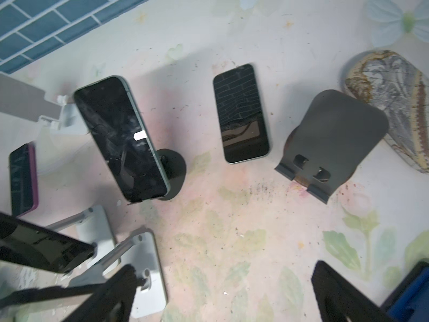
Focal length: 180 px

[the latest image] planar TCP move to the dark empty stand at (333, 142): right 11.7 cm / up 2.6 cm
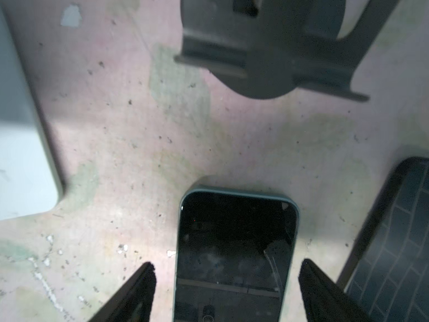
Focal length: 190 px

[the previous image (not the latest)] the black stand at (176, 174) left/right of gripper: left
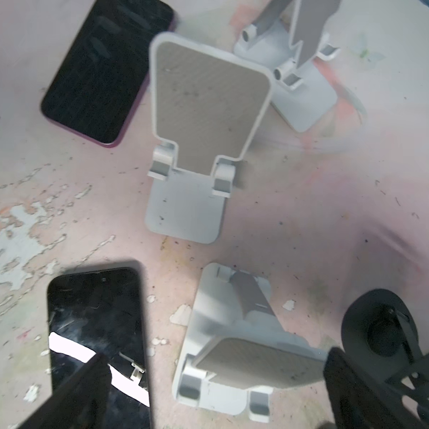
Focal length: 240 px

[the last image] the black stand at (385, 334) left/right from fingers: right 17.3 cm
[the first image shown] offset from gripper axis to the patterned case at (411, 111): right 21.8 cm / up 4.9 cm
